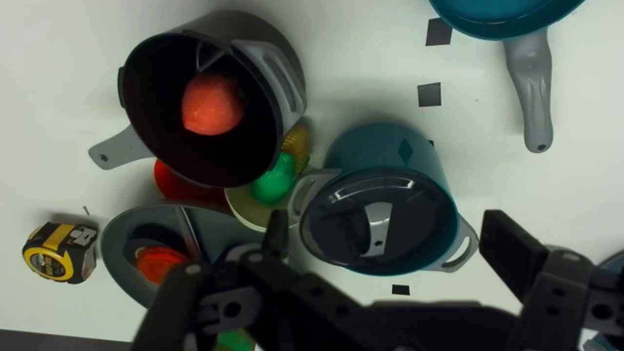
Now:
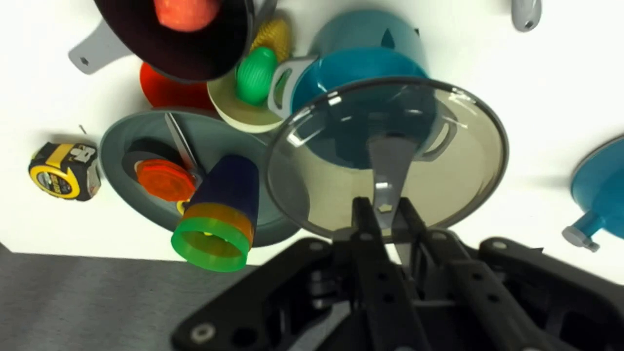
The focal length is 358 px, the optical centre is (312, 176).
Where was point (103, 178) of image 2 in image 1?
[99, 259]
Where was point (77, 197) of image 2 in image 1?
[69, 279]
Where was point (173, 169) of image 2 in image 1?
[176, 258]
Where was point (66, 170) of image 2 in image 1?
[63, 253]
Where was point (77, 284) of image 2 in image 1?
out of view
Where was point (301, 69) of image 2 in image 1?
[323, 182]
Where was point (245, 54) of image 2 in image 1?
[269, 169]
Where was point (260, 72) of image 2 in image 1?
[278, 175]
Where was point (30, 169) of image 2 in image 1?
[24, 251]
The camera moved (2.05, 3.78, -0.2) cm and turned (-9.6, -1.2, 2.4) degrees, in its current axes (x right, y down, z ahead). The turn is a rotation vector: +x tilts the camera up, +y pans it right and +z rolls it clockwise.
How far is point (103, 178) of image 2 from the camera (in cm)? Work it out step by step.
Same point in image 1: (99, 259)
Lens distortion: small
With the camera's turn undone = (99, 259) rotated by (9.6, 1.2, -2.4) degrees = (117, 205)
Disparity in y = 205 - 178 = 27 px
Pixels from centre = 205 - 176 = 29 px
Depth = (focal length * move down - pixels from centre * move ahead) / disparity = (358 * 3.78 - 29 * (-0.2)) / 27 = (1353.24 - (-5.8)) / 27 = 1359.04 / 27 = 50.3 cm
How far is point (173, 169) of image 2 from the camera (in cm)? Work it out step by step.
Same point in image 1: (176, 258)
Lens distortion: small
With the camera's turn undone = (176, 258) rotated by (9.6, 1.2, -2.4) degrees = (190, 202)
Disparity in y = 202 - 169 = 33 px
Pixels from centre = 202 - 176 = 26 px
Depth = (focal length * move down - pixels from centre * move ahead) / disparity = (358 * 3.78 - 26 * (-0.2)) / 33 = (1353.24 - (-5.2)) / 33 = 1358.44 / 33 = 41.2 cm
